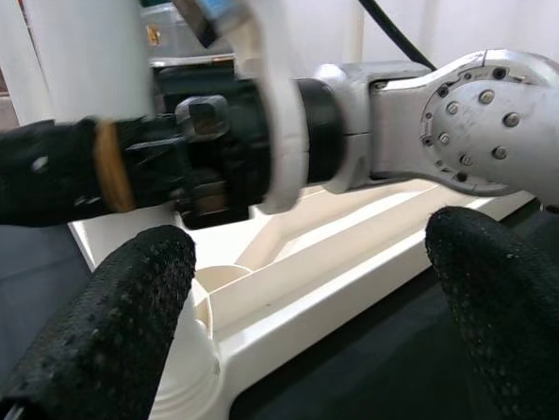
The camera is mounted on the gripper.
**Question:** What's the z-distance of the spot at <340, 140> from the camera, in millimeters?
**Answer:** 152 mm

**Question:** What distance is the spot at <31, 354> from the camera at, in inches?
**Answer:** 2.3 in

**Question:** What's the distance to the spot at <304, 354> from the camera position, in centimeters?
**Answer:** 24.9 cm

